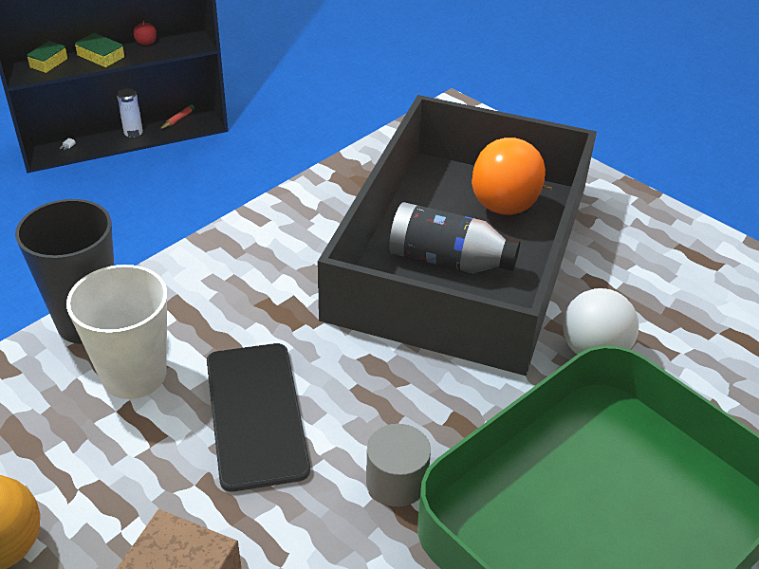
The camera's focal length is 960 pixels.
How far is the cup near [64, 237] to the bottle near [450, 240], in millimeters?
357
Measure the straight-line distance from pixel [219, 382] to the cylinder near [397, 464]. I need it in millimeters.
190
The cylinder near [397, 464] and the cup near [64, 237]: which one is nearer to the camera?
cylinder
